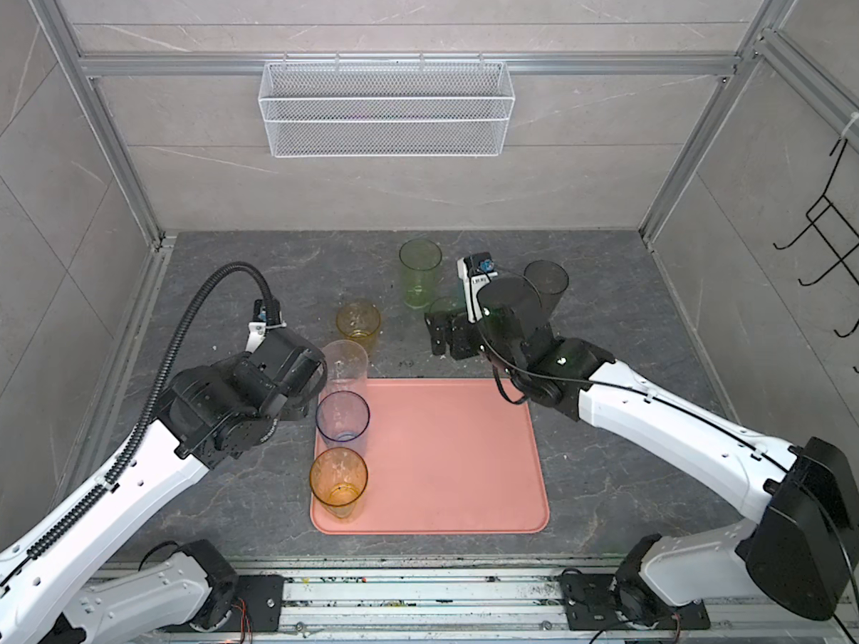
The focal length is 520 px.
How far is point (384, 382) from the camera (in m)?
0.992
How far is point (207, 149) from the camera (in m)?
1.088
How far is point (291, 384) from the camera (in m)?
0.534
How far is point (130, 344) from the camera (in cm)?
106.3
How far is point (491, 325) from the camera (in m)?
0.623
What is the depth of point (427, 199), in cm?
120.5
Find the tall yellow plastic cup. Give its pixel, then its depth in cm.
(340, 481), 83.7 cm
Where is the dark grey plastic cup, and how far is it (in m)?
(545, 287), 0.942 m
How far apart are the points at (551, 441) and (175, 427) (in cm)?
68.3
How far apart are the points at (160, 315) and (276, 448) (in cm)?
39.9
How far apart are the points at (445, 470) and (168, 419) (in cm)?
54.8
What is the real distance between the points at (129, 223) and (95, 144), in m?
0.207
